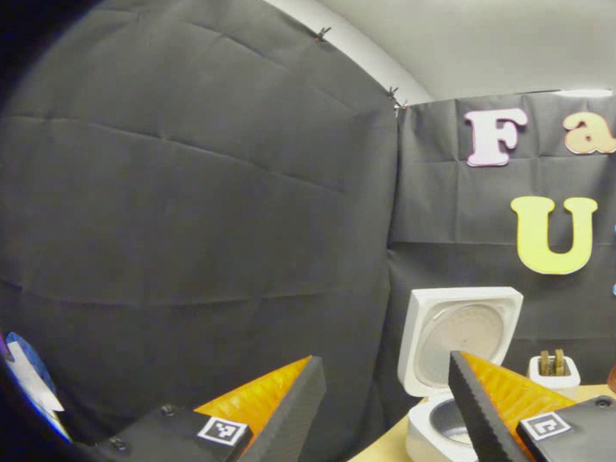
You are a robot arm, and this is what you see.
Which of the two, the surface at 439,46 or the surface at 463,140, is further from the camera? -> the surface at 439,46
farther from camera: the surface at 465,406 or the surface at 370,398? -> the surface at 370,398
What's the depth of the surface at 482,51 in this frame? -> 190.1 cm
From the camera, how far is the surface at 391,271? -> 110.5 cm
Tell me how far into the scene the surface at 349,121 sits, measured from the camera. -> 106.1 cm
